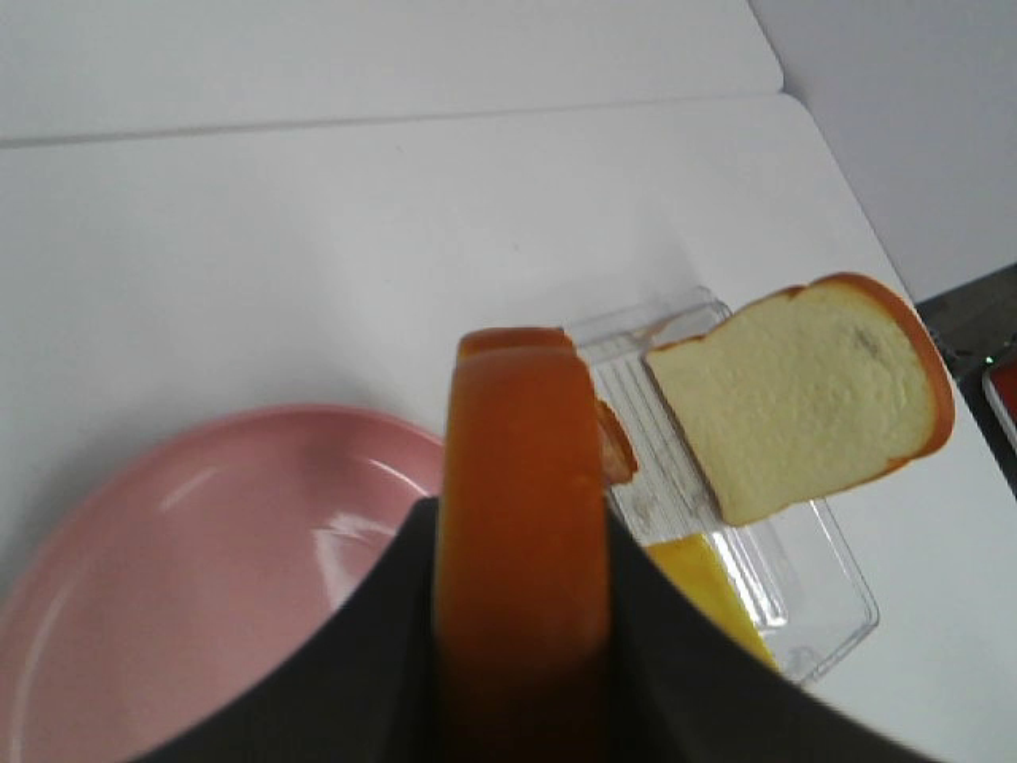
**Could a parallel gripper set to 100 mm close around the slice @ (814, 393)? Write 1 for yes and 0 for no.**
0

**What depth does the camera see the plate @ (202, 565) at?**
About 28.6 cm.

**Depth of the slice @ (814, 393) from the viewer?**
The depth is 38.1 cm.

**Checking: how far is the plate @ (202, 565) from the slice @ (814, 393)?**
Somewhere around 28.2 cm.

